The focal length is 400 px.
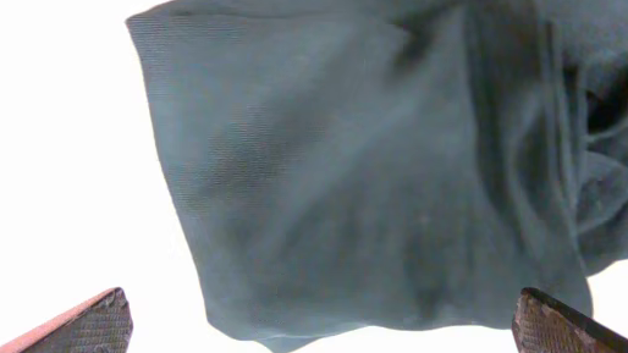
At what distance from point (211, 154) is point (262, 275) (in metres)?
0.065

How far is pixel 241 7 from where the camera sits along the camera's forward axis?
0.153m

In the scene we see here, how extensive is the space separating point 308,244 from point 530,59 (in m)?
0.140

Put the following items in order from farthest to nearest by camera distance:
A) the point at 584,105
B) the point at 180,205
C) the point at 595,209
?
the point at 595,209, the point at 584,105, the point at 180,205

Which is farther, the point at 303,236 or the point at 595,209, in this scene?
the point at 595,209

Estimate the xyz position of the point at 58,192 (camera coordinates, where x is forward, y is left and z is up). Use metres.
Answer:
(0.164, 0.104, -0.006)

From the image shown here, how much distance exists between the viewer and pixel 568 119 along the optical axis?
0.641 ft

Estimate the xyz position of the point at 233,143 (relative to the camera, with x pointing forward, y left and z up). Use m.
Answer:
(0.171, 0.034, 0.014)

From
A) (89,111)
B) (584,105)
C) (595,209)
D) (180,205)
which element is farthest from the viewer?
(595,209)

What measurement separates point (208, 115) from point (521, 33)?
0.484ft

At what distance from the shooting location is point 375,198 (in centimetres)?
19.6

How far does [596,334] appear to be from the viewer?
6.9 cm

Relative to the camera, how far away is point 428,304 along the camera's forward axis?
21.9 centimetres

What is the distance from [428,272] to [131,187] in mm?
154

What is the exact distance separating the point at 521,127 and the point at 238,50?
140 millimetres

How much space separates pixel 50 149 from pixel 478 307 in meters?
0.226

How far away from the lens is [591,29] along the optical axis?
18.7cm

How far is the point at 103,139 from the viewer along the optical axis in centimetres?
16.0

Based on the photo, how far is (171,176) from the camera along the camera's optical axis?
17.1 cm

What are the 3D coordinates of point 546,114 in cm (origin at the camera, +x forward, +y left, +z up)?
(19.3, -11.6, 3.1)

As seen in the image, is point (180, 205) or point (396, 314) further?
point (396, 314)

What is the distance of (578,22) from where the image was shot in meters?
0.185

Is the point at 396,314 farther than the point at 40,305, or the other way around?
the point at 396,314
